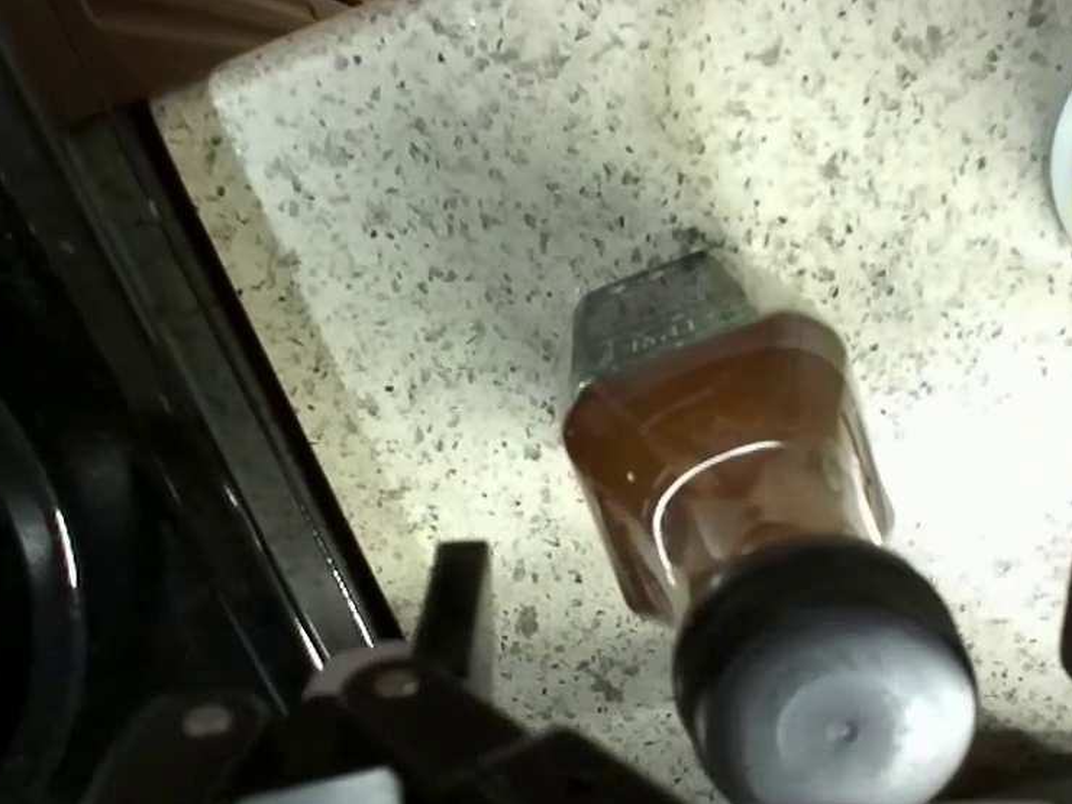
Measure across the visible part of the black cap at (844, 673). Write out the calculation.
Real size ~ 4.1 cm
Opposite edges: (674, 673), (972, 673)
Size in the image = 972 - 674 = 298 px
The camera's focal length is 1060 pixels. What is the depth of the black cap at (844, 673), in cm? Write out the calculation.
Depth = focal length * real size / size in the image = 1060 * 4.1 / 298 = 14.6 cm
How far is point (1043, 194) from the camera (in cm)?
33.1
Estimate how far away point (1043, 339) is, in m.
0.346
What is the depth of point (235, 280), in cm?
33.4
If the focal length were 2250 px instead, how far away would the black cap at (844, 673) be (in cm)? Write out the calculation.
Depth = focal length * real size / size in the image = 2250 * 4.1 / 298 = 31.0 cm
